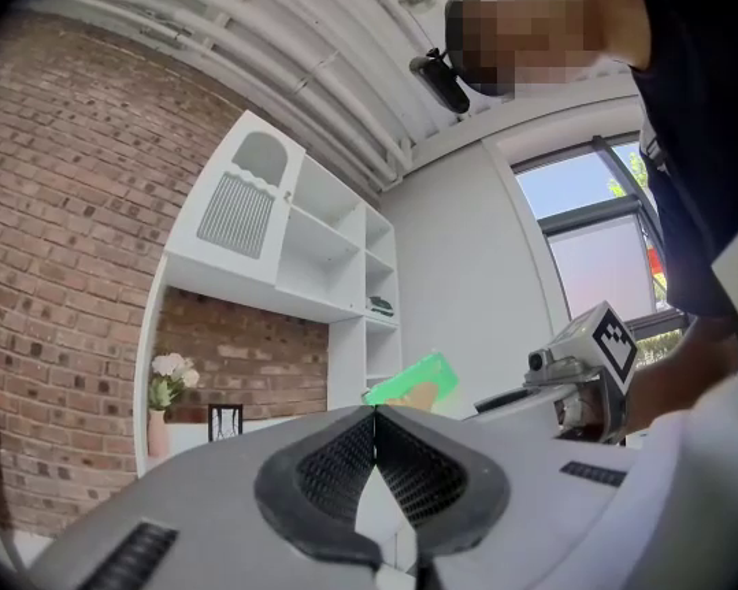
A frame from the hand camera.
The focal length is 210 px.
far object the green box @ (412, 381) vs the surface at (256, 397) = the surface at (256, 397)
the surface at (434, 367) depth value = 15.7 centimeters
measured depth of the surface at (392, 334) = 114.4 centimeters
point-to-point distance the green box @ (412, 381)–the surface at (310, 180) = 111.4 centimeters
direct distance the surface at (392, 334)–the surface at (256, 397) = 74.7 centimeters
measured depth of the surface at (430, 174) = 170.6 centimeters
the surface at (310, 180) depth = 97.6 centimeters
